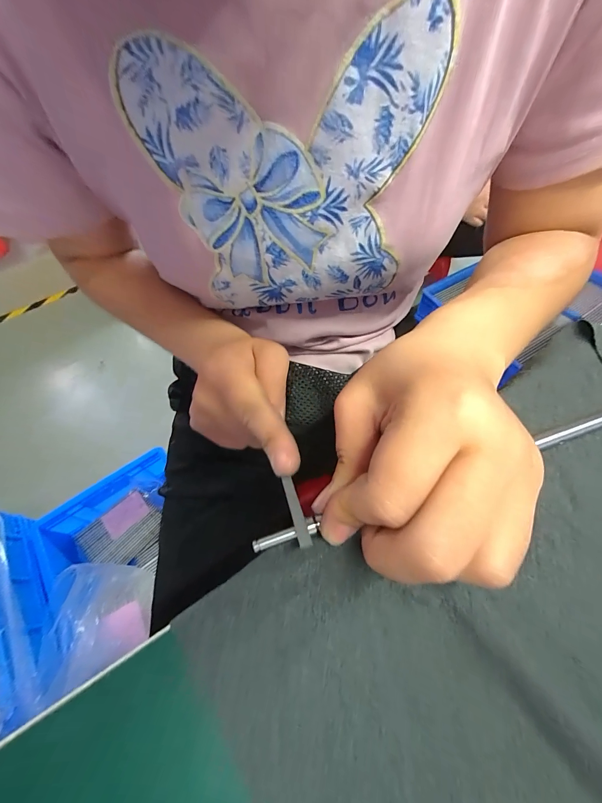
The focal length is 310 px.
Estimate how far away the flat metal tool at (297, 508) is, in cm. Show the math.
Edges: (286, 476), (306, 548)
Physical span across the line of sight ≈ 3.3 cm
Apparent span = √((306 − 286)² + (548 − 476)²) = 75 px
Distance from the camera = focal length × physical span ÷ apparent span = 310 × 3.3 ÷ 75 = 13.6 cm
